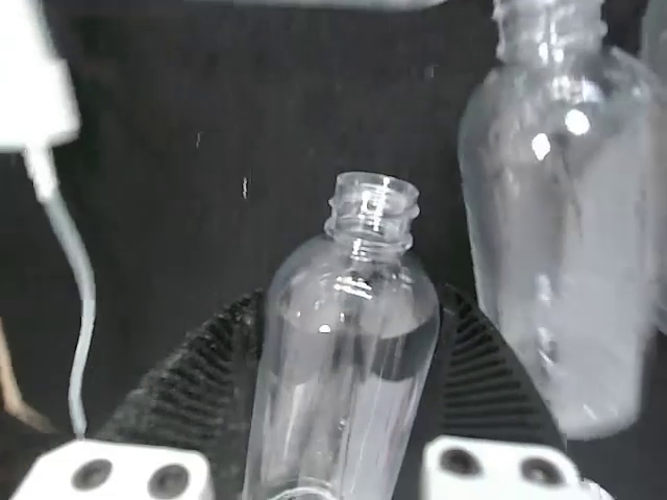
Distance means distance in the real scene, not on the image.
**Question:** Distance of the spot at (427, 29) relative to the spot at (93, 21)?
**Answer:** 3.4 in

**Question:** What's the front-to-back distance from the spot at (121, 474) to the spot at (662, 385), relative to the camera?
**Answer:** 3.7 in

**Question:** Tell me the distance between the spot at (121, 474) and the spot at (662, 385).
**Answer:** 7.0 in

